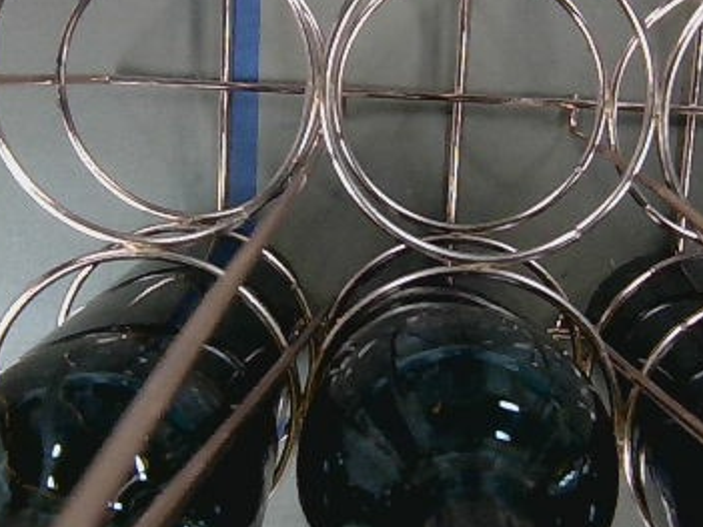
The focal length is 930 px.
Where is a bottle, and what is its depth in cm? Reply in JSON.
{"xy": [459, 453], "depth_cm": 18.0}
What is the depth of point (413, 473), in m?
0.179
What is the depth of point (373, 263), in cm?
34.9
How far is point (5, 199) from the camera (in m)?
0.351
